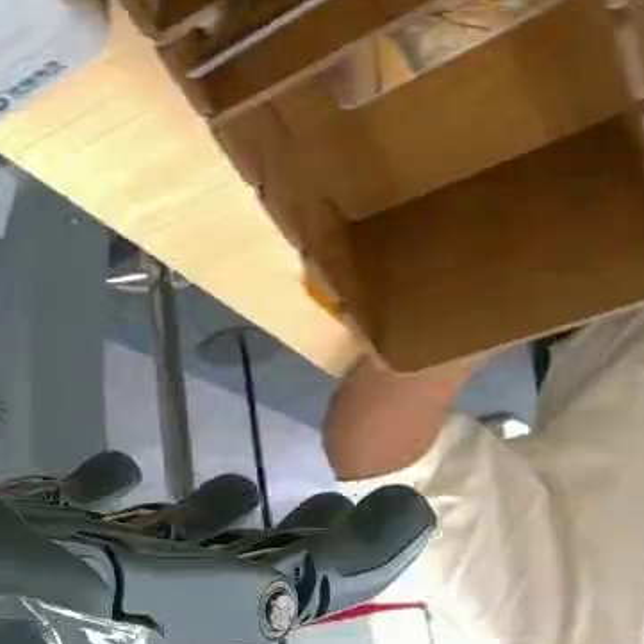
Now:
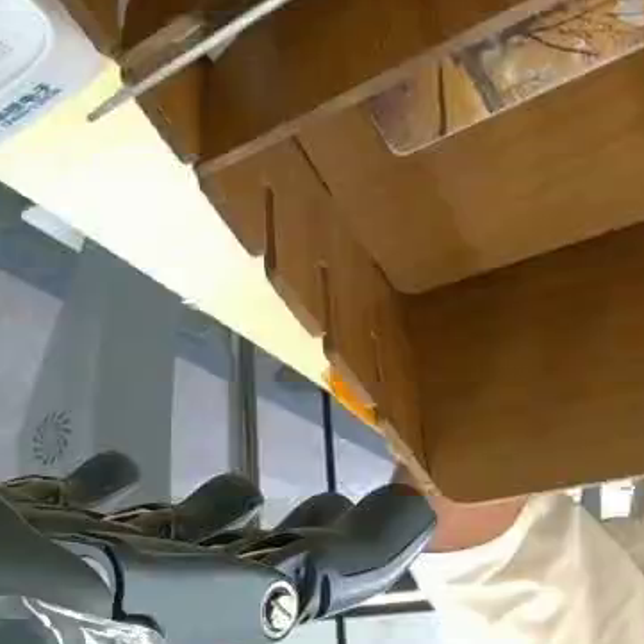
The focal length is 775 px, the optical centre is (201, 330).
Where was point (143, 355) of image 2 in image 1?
[72, 333]
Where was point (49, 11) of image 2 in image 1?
[68, 2]
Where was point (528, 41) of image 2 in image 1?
[440, 20]
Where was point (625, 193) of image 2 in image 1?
[511, 133]
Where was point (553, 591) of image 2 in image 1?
[470, 501]
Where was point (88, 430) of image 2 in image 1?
[24, 412]
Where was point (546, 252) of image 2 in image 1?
[456, 182]
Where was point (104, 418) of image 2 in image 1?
[39, 398]
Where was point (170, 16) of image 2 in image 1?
[195, 7]
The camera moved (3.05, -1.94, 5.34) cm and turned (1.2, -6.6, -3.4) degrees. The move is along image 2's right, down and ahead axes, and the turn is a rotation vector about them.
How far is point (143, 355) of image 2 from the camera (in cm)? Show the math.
In image 1: (72, 333)
Lens distortion: small
Without the rotation = (72, 333) rotated by (-1.2, 6.6, 3.4) degrees = (162, 344)
Disparity in x = 162 - 143 = 19 px
Pixels from centre = 162 - 201 = -39 px
Depth = (focal length * move right - pixels from centre * move ahead) / disparity = (775 * 3.05 - (-39) * 5.34) / 19 = (2363.75 - (-208.26)) / 19 = 2572.01 / 19 = 135.4 cm
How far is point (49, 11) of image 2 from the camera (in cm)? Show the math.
In image 1: (68, 2)
Lens distortion: small
Without the rotation = (68, 2) rotated by (-1.2, 6.6, 3.4) degrees = (178, 20)
Disparity in x = 178 - 49 = 129 px
Pixels from centre = 178 - 201 = -23 px
Depth = (focal length * move right - pixels from centre * move ahead) / disparity = (775 * 3.05 - (-23) * 5.34) / 129 = (2363.75 - (-122.82)) / 129 = 2486.57 / 129 = 19.3 cm
